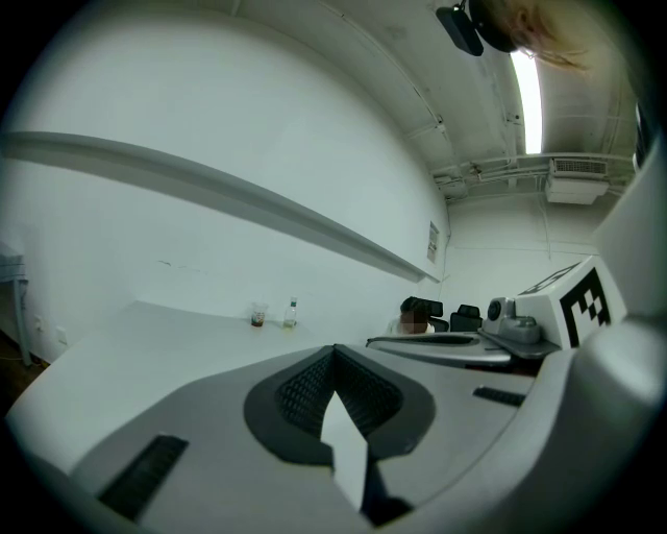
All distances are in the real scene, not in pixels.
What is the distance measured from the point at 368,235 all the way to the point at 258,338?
101.7 centimetres

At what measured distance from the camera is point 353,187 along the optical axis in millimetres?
1094

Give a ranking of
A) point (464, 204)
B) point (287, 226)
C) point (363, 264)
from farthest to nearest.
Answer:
1. point (464, 204)
2. point (363, 264)
3. point (287, 226)

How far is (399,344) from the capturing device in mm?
107

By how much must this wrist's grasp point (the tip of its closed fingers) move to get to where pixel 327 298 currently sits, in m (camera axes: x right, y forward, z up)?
(-0.054, 1.080, -0.179)

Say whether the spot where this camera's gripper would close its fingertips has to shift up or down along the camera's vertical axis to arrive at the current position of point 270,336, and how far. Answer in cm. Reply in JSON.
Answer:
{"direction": "down", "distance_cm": 28.3}

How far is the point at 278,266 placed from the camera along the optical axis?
37.30 inches

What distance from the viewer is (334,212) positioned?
99.8 centimetres

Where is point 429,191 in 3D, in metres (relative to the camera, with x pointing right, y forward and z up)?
(1.453, 2.032, 1.168)

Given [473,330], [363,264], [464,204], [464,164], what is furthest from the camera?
[464,204]

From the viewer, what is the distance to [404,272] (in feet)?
6.231

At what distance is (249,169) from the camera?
25.98 inches

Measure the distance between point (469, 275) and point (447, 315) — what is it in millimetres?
780

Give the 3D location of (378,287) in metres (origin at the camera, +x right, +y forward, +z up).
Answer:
(0.461, 1.574, -0.194)

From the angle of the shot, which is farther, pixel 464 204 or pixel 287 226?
pixel 464 204

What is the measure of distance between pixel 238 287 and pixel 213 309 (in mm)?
186

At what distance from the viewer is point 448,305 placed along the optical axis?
2.344 m

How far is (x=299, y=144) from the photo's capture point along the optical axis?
0.806 metres

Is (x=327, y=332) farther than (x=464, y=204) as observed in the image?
No

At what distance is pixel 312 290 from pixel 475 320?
97.56 inches

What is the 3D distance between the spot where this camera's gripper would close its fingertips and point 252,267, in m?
0.883

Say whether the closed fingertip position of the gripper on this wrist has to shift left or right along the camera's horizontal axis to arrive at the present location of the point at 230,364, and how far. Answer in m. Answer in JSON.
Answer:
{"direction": "left", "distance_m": 0.338}

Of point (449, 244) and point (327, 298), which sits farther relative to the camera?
point (449, 244)

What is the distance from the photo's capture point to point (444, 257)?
2.558m

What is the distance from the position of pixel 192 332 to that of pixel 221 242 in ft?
1.545

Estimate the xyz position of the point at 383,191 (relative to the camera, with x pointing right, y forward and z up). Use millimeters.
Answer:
(444, 1307, 696)

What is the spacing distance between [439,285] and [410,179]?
191.3 centimetres
